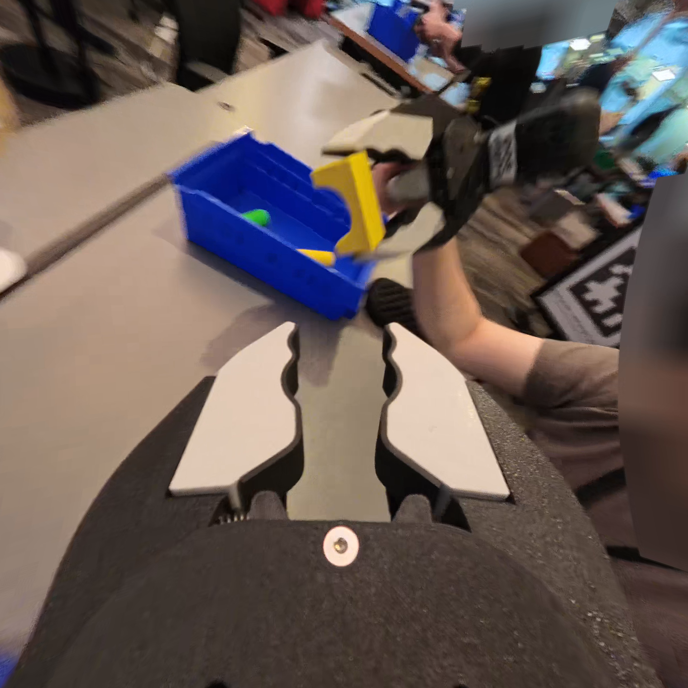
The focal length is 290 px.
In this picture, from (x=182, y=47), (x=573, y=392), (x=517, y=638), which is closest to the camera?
(x=517, y=638)

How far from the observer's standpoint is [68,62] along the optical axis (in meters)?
1.422

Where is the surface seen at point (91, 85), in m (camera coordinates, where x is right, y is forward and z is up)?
(-0.646, 0.740, 0.663)

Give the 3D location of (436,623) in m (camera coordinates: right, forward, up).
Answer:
(0.013, 0.041, -0.040)

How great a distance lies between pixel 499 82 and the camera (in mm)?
1614

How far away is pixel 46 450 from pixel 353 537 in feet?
1.137

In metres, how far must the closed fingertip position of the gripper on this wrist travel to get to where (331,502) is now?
0.277

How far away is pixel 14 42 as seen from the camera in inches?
52.80

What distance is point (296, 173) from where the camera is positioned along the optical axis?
0.514 m

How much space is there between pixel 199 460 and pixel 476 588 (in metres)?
0.059

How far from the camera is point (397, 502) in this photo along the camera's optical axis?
0.369 metres

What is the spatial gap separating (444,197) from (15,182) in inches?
20.73

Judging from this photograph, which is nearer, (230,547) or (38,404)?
(230,547)

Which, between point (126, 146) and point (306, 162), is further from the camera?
point (306, 162)

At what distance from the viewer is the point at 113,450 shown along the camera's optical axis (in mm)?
280

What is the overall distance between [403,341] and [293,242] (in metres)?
0.478

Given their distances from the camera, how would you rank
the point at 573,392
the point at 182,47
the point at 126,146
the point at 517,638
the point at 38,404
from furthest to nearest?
the point at 182,47, the point at 126,146, the point at 573,392, the point at 38,404, the point at 517,638

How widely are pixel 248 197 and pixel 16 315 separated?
1.247ft

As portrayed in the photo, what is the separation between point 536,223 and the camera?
3766 mm

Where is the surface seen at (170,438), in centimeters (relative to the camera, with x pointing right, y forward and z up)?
(-4.3, 7.2, -2.3)

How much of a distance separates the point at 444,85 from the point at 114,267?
1.938 metres

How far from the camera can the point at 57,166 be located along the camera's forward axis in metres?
0.407

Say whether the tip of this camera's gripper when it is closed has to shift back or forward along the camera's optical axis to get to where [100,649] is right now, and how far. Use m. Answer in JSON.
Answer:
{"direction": "back", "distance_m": 0.106}

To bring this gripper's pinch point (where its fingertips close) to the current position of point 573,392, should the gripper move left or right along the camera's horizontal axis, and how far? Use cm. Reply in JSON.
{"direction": "right", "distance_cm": 33.0}

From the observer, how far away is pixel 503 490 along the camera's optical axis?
0.062m

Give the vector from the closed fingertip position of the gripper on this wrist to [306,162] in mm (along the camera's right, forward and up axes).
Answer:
(-96, 610, 467)
